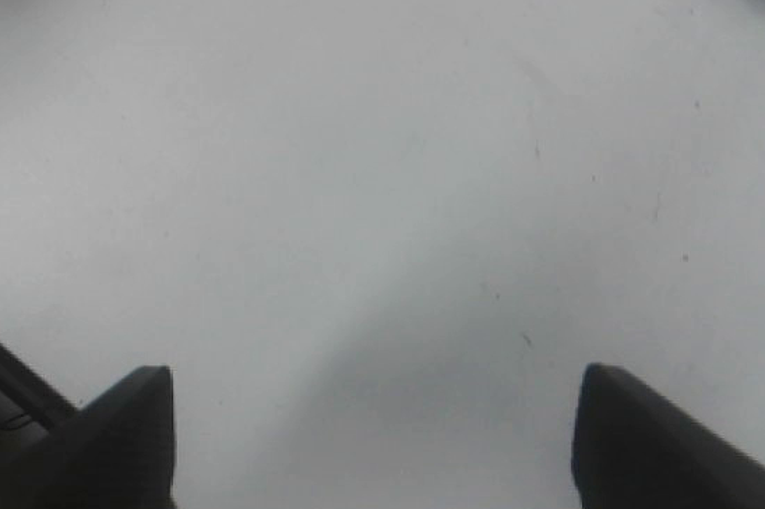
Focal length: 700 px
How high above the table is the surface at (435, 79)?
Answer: About 0.0 inches.
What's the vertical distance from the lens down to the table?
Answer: About 11.3 inches.
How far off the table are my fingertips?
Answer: About 6.5 inches.
